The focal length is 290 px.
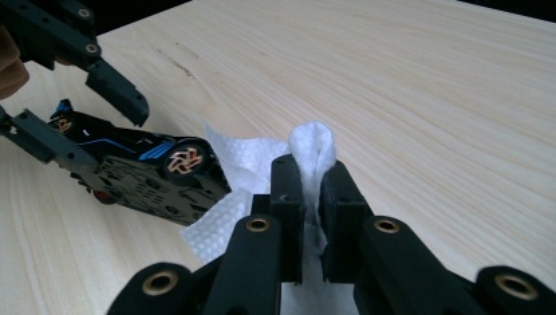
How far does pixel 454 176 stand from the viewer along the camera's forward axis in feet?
0.652

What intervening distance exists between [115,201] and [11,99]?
0.776 ft

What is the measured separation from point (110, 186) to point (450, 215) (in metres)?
0.213

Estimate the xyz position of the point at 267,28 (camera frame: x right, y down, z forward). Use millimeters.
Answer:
(-14, -166, 375)

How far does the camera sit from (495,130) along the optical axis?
0.731 feet

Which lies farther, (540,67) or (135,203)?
(540,67)

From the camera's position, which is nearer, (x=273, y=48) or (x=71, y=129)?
(x=71, y=129)

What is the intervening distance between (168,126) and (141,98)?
0.282ft

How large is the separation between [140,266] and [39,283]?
6.1 centimetres

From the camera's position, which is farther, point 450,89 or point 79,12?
point 450,89

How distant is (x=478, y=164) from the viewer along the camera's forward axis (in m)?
0.204

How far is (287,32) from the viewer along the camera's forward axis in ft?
1.187

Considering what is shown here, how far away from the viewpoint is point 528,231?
0.555ft

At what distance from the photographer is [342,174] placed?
8.9 cm

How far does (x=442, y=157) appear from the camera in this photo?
211 millimetres

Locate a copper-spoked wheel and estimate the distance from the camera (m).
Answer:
(182, 160), 0.136 m

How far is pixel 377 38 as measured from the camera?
0.333 metres

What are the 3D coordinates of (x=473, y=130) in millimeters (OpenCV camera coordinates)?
(151, -21, 225)

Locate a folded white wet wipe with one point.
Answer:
(312,148)
